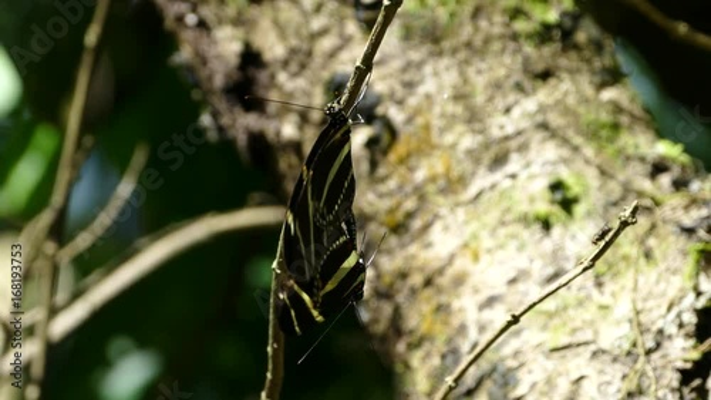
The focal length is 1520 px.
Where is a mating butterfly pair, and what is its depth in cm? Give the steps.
Position in the image: (320, 235)
Edges: (306, 329), (337, 107)
Span in pixels = sqrt((337 - 306)^2 + (329 - 107)^2) = 224 px
Physical span: about 6.2 cm
Depth = focal length * physical span / span in pixels = 1520 * 6.2 / 224 = 42.1 cm
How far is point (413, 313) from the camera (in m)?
0.586
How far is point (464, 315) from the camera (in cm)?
56.3
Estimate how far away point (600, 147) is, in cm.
59.8
